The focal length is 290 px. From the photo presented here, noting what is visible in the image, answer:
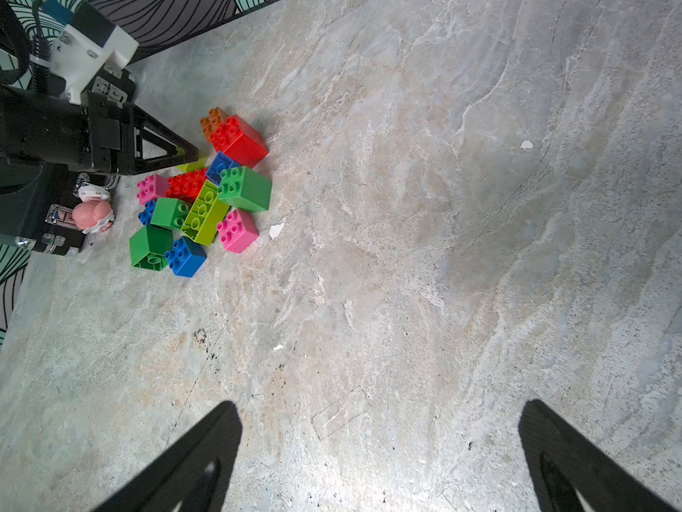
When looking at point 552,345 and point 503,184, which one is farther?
point 503,184

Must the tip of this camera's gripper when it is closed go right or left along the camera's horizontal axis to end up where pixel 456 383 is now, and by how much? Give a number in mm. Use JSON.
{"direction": "right", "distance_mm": 75}

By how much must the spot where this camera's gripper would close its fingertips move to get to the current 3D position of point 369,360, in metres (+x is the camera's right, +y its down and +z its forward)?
(0.014, 0.031, 0.145)

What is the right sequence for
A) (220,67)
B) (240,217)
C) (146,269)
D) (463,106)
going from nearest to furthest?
(463,106)
(240,217)
(146,269)
(220,67)

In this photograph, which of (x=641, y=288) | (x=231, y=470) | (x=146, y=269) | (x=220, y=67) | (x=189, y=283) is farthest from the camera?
(x=220, y=67)

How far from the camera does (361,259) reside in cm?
26.4

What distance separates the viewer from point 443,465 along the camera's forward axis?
0.199m

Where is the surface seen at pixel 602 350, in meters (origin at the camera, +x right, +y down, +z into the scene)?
(0.170, 0.057, 0.168)

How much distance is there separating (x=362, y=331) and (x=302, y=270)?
8.5cm

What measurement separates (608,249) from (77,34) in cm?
49.1

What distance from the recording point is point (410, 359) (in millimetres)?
225

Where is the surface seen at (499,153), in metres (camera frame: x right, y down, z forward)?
(0.133, -0.079, 0.225)

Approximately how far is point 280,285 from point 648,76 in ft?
1.126

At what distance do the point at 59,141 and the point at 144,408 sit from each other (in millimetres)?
265

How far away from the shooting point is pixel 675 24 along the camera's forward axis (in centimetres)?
18.5

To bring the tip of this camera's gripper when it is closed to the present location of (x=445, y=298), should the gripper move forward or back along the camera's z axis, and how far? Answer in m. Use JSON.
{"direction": "forward", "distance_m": 0.127}

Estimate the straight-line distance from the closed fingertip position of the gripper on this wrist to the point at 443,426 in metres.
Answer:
0.142

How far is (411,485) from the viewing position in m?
0.206

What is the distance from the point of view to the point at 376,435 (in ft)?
0.738

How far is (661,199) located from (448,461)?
8.72 inches

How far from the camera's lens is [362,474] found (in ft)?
0.734

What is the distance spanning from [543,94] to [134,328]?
49.8cm

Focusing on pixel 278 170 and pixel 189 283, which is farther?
pixel 189 283

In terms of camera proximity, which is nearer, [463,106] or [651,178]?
[651,178]

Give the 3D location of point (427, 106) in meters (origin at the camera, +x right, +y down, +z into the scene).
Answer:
(0.084, -0.133, 0.266)

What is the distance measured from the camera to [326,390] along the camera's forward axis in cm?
25.2

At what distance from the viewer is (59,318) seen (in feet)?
1.541
